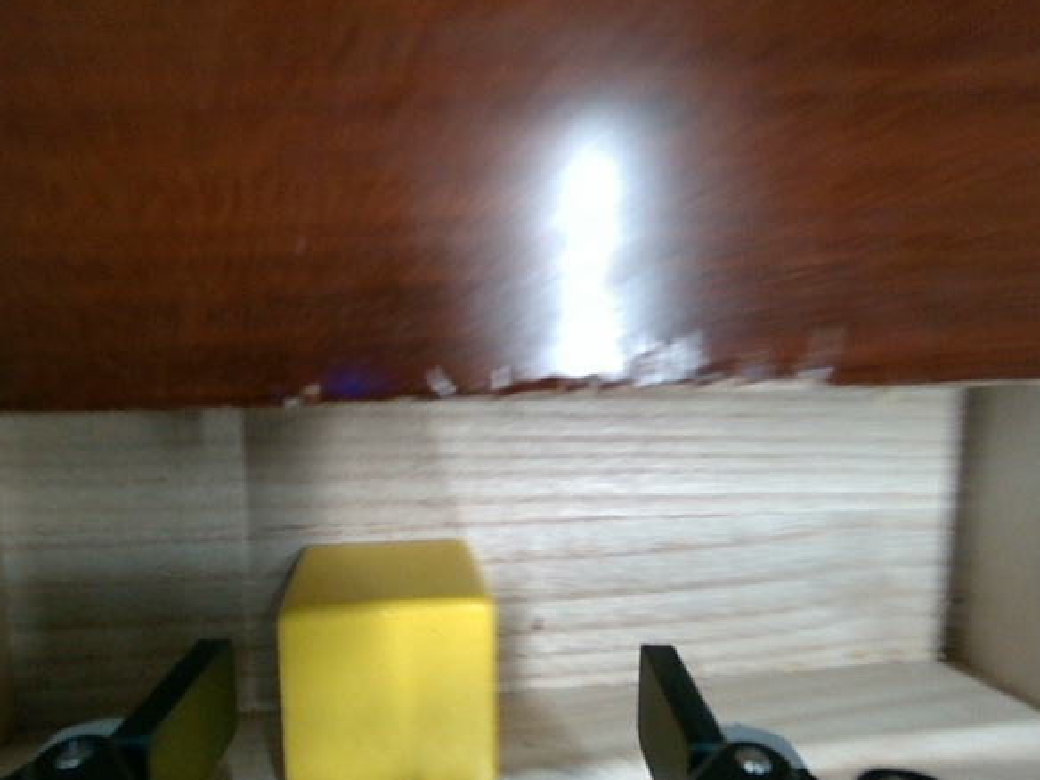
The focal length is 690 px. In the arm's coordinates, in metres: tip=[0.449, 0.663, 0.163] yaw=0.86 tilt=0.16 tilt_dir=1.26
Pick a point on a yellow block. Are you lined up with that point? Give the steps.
Yellow block: pixel (389, 674)
Where the gripper would land: (443, 661)
Offset right in the image: about -0.013 m
Offset up in the image: about 0.002 m
Image right, in the arm's axes = (cos(yaw), sin(yaw)) = (cos(0.86), sin(0.86)) = (0.652, 0.758)
Image up, in the arm's axes = (-sin(yaw), cos(yaw)) = (-0.758, 0.652)
Move = offset right * image right + offset up * image up = -0.013 * (0.652, 0.758) + 0.002 * (-0.758, 0.652) = (-0.010, -0.009) m
Goal = tip + move = (0.449, 0.663) + (-0.010, -0.009) = (0.439, 0.654) m
Length of the move = sqrt((-0.010)^2 + (-0.009)^2) = 0.013 m
Lined up (within 0.02 m)? 0.013 < 0.02, so yes
